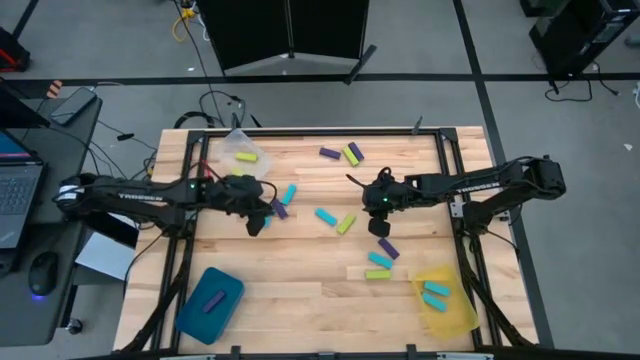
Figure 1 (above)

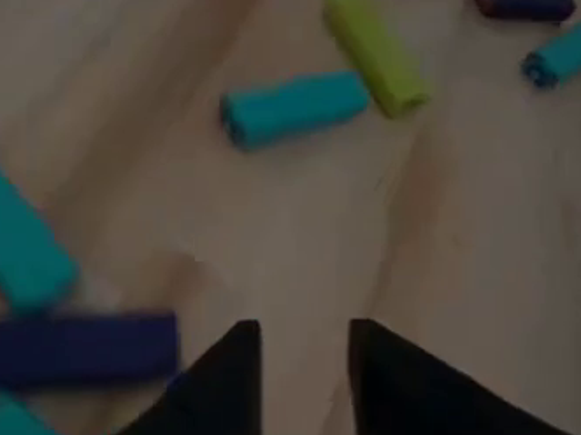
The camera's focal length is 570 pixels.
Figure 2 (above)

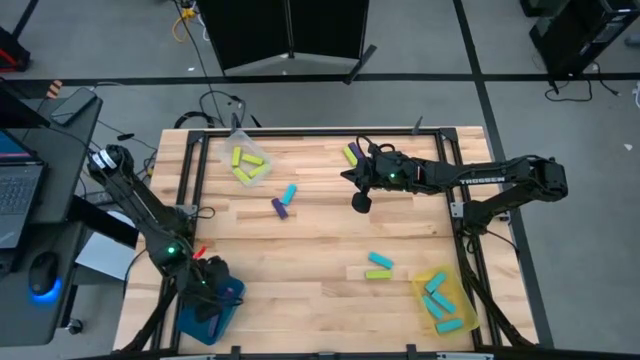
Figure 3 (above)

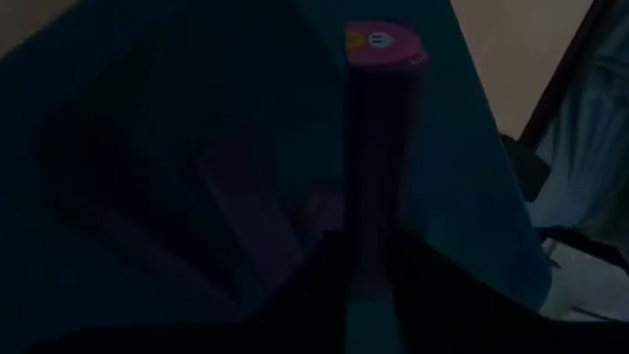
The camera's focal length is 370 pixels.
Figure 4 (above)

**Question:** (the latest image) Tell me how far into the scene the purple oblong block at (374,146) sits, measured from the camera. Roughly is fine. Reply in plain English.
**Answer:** 3 inches from the camera.

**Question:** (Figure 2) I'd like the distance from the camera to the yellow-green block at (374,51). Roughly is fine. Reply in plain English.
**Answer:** The camera is 12 inches from the yellow-green block at (374,51).

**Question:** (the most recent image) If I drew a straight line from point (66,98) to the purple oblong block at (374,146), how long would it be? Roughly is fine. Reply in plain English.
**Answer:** roughly 4 inches

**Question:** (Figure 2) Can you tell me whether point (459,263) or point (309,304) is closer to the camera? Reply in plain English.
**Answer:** Point (309,304) is closer to the camera.

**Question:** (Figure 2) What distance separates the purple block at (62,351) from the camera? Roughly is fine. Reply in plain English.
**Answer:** I'd estimate 7 inches.

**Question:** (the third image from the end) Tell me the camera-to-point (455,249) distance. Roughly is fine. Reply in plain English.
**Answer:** I'd estimate 11 inches.

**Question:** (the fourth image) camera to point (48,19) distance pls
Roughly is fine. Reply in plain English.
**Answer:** Around 4 inches.

